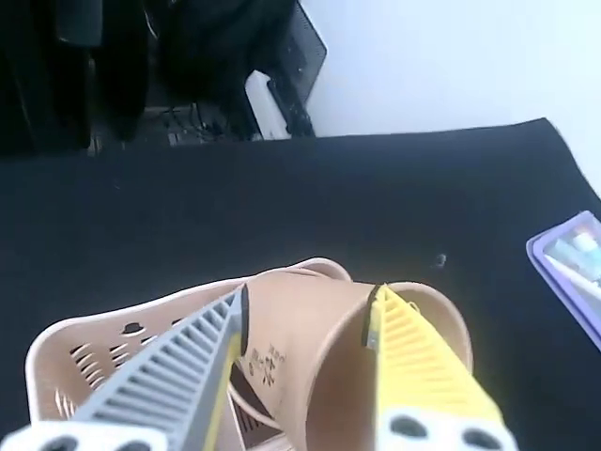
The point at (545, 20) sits 54 centimetres from the camera.
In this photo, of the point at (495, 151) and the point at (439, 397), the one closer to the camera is the point at (439, 397).
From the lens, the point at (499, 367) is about 39 centimetres away.
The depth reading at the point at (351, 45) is 84 centimetres.
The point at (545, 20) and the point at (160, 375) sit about 64 centimetres from each other.
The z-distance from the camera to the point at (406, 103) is 76 centimetres.
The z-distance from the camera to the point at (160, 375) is 9 centimetres.
